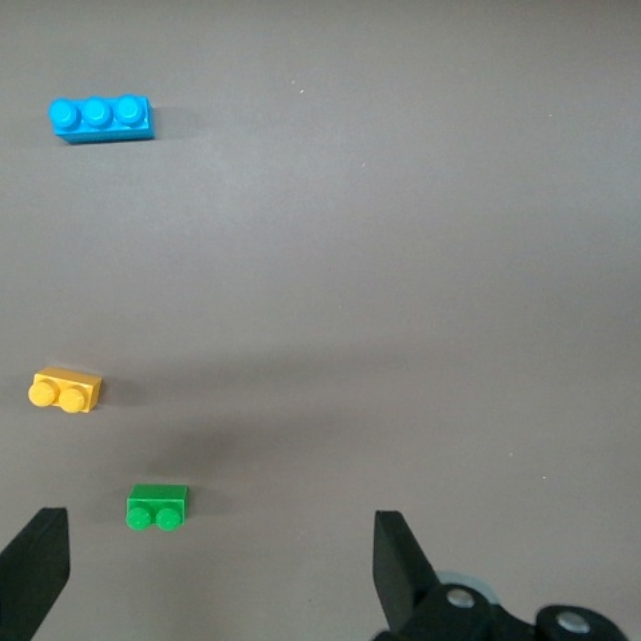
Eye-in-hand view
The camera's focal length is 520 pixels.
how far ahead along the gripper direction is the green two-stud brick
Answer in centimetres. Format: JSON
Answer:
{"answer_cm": 39.1}
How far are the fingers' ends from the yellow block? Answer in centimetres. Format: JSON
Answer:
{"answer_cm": 41.5}
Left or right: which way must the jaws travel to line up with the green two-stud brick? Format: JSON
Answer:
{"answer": "left"}
